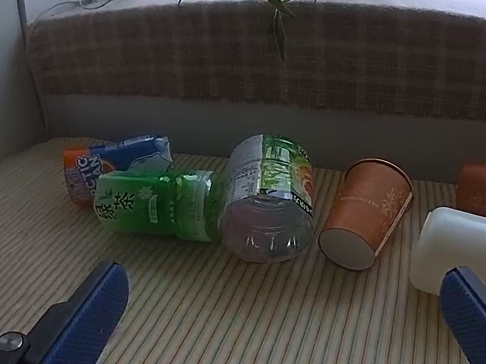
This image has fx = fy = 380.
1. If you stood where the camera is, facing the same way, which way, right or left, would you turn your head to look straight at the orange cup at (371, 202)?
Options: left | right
right
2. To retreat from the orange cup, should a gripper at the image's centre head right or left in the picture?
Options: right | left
left
